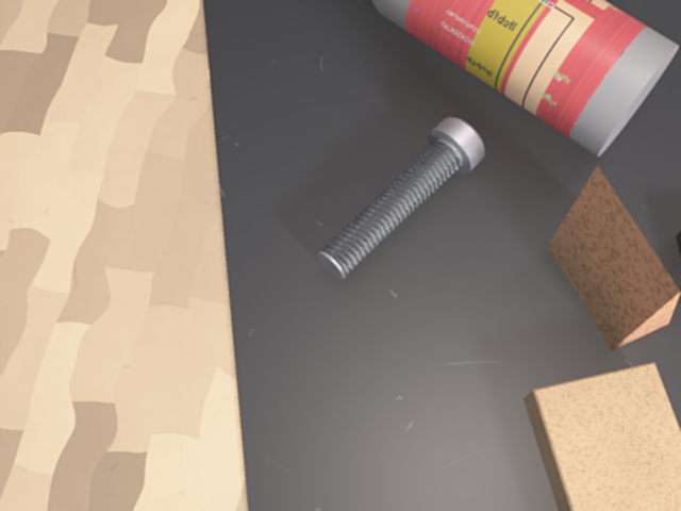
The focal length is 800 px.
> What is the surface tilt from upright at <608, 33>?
88°
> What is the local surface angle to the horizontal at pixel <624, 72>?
24°
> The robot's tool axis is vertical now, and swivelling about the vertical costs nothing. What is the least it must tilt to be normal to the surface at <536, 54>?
48°
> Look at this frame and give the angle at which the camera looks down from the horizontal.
68°
